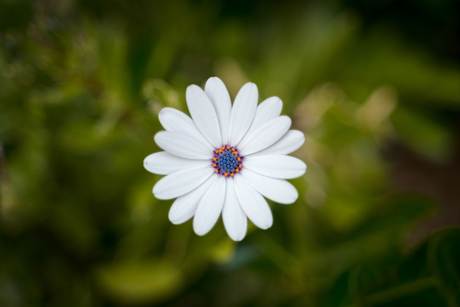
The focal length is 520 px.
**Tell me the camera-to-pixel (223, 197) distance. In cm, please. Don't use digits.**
eighteen centimetres

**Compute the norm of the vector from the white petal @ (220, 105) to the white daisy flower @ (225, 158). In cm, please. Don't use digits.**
two centimetres

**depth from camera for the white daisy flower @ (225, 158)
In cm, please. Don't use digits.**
nineteen centimetres

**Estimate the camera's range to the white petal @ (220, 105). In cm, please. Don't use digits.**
eighteen centimetres

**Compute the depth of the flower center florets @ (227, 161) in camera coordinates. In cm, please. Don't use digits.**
nineteen centimetres

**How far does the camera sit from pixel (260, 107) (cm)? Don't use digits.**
eighteen centimetres

